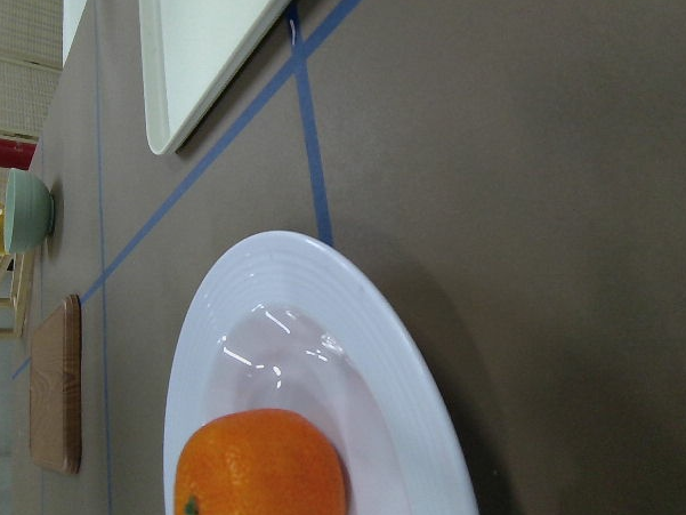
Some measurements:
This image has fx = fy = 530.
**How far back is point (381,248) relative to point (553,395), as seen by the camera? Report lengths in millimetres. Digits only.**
62

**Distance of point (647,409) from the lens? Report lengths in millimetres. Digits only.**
131

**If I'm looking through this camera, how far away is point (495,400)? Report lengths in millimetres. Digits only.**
166

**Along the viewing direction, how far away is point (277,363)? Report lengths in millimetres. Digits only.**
240

